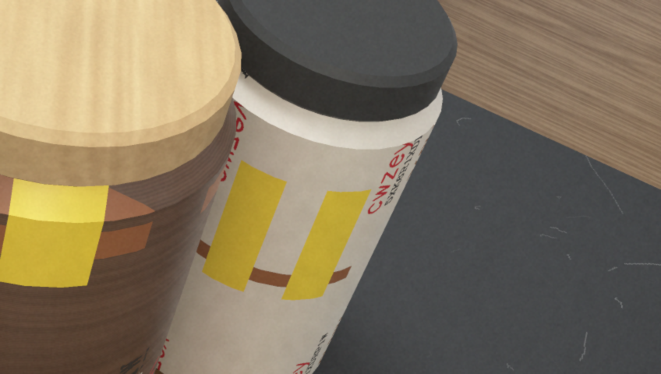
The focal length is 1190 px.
Estimate, in the real 3D scene, the distance from point (297,110) to point (221,187). In cm, please.
3.3 cm
Tell me how far into the scene point (387,98) sits, measured from the camera. In cm, please.
29.4 cm
What's the camera's distance to point (221,187)? In cm, please.
31.5 cm
Please tell me the depth of point (471,74) as seen from the camera. In cm, please.
169.5 cm
